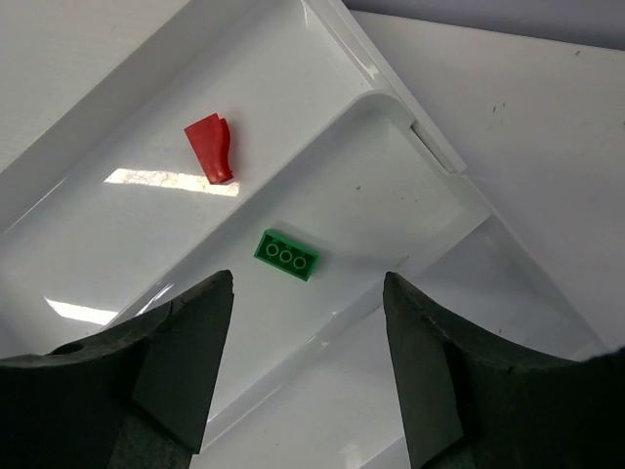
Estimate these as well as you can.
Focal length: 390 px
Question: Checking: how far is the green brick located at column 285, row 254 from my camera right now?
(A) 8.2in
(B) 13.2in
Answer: A

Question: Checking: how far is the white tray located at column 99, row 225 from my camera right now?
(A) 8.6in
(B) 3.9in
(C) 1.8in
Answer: A

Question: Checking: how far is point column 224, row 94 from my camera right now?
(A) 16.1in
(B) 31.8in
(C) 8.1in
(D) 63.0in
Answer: C

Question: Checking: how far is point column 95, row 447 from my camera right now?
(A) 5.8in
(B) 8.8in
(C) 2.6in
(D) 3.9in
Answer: C

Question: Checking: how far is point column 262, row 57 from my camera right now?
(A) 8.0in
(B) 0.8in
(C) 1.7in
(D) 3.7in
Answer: A

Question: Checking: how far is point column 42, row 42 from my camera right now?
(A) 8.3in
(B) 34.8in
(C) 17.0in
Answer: A

